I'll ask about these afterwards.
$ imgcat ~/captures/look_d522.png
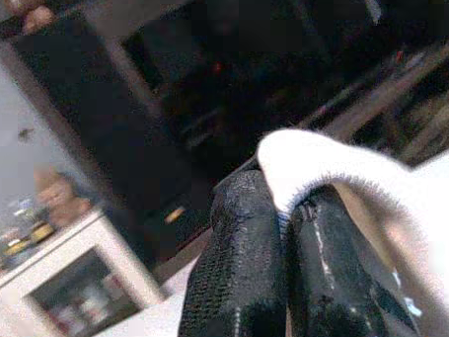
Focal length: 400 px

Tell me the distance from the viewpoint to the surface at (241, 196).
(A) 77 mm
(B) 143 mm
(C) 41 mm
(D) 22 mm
A
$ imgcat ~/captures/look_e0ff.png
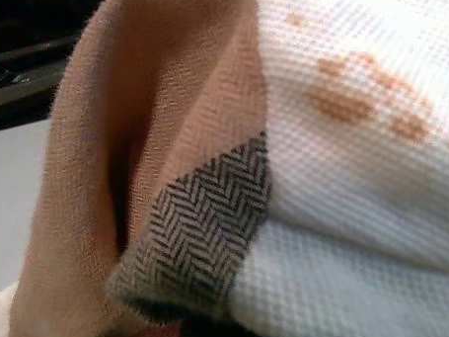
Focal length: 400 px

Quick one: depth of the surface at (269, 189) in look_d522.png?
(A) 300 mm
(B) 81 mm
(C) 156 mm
B
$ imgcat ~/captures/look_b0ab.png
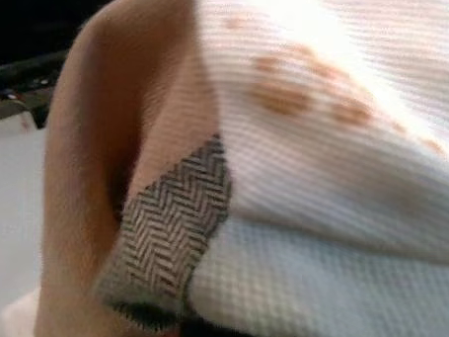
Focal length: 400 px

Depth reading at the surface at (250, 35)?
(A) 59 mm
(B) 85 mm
A
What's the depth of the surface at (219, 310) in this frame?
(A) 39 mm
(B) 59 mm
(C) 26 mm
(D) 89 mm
B
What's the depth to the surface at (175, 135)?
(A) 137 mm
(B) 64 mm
B
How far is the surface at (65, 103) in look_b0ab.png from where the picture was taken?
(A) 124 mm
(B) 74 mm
B
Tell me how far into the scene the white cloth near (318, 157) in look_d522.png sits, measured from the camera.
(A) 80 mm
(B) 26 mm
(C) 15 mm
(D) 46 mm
A
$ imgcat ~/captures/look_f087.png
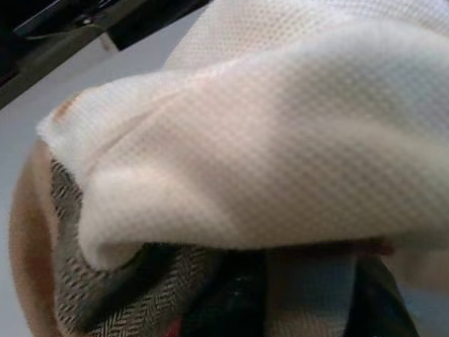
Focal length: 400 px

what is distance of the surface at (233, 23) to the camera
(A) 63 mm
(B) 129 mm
A
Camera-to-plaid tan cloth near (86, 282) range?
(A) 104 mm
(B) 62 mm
B
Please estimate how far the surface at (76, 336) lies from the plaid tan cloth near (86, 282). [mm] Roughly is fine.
11 mm
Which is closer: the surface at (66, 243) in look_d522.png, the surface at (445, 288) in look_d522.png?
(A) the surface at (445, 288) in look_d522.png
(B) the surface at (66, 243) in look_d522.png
A
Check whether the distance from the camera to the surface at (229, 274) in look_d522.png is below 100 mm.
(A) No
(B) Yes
B
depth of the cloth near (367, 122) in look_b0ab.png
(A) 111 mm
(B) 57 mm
B
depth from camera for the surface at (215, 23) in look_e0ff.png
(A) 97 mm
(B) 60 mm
B
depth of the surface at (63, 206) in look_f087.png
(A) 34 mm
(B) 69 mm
B
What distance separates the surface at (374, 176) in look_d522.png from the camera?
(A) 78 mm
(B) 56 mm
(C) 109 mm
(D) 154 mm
A
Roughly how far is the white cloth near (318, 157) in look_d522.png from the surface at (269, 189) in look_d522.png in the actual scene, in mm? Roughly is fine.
12 mm
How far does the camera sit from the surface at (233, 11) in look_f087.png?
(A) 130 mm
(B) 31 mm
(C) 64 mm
C
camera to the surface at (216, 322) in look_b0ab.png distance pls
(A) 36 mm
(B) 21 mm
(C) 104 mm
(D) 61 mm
D
